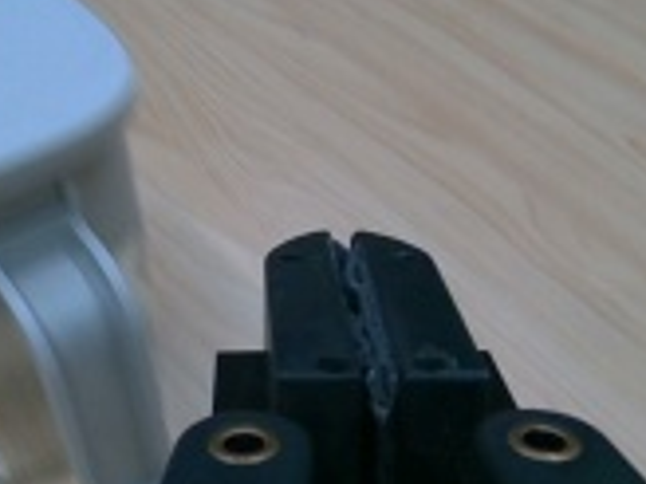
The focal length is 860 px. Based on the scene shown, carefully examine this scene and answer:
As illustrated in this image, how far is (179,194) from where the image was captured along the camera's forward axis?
0.327m

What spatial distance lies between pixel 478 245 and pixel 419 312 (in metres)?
0.226

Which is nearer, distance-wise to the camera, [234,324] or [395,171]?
[234,324]

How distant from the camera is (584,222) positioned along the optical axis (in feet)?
1.056

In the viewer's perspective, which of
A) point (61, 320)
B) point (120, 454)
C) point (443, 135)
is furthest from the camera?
point (443, 135)

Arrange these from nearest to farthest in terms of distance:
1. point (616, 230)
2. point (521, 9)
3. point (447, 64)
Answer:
point (616, 230) → point (447, 64) → point (521, 9)

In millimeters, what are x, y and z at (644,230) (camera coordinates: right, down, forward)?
(117, -4, 320)

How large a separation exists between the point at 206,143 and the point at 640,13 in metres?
0.237

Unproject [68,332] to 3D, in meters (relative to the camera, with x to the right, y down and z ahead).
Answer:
(-0.050, 0.018, 0.166)

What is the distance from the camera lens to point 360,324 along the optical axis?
93 mm

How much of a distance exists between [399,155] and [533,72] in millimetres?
91

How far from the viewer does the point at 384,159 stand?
13.63 inches

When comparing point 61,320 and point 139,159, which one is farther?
point 139,159

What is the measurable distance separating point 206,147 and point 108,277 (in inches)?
7.35

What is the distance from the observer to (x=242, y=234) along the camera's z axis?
12.24 inches

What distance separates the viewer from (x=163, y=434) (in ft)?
0.630

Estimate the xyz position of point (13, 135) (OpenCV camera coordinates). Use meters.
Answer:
(-0.059, -0.020, 0.161)

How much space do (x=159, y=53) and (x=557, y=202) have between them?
0.641ft

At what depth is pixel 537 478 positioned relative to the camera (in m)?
0.067

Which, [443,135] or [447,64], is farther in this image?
[447,64]

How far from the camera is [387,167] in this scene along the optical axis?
1.126 ft

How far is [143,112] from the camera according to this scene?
1.199ft

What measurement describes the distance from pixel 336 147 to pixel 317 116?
0.024 metres
